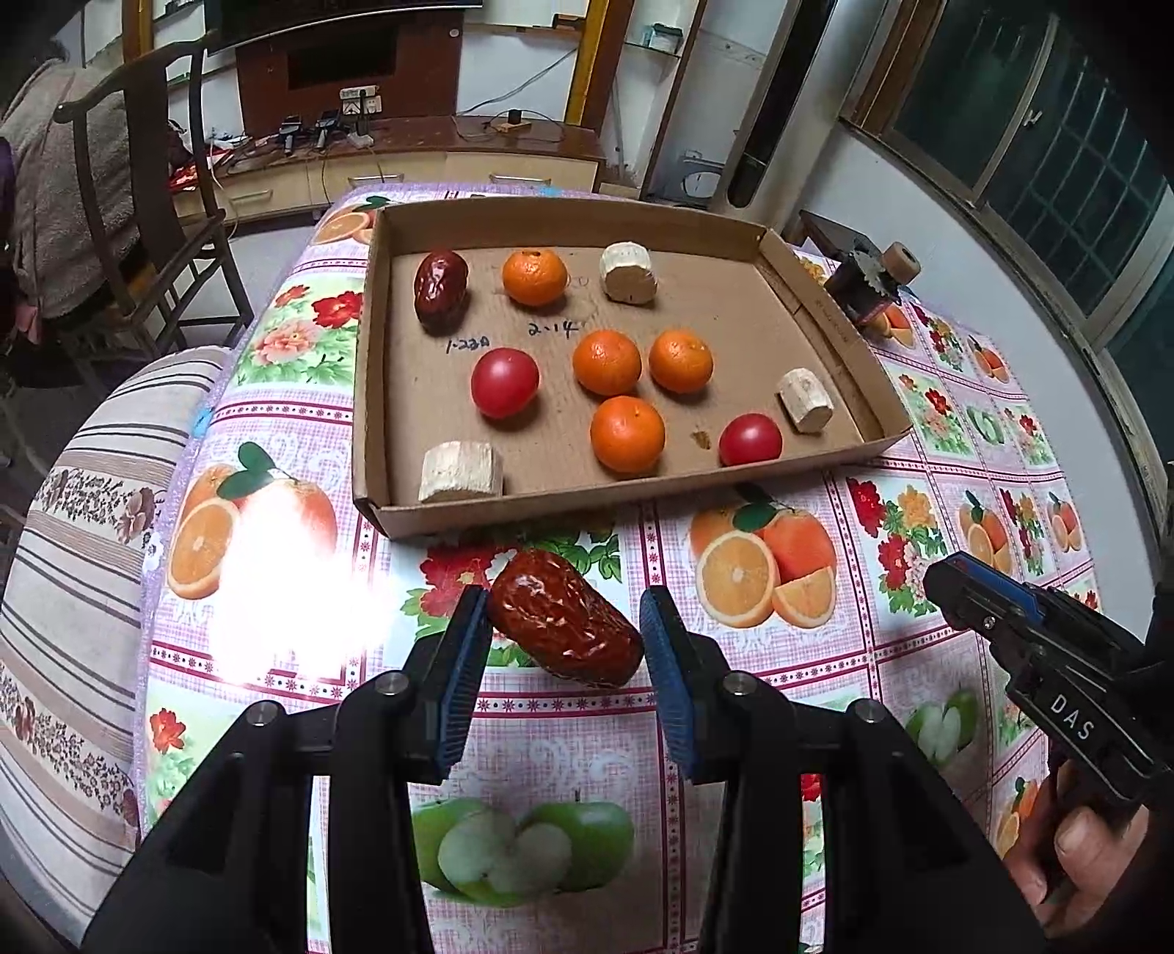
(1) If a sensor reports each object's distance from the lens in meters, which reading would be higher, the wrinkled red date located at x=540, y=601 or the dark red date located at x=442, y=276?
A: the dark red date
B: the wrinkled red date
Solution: A: the dark red date
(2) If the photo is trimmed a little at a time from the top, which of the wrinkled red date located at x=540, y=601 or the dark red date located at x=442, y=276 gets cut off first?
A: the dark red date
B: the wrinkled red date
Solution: A: the dark red date
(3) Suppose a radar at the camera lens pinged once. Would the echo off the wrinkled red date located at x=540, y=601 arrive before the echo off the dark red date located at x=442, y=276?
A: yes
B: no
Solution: A: yes
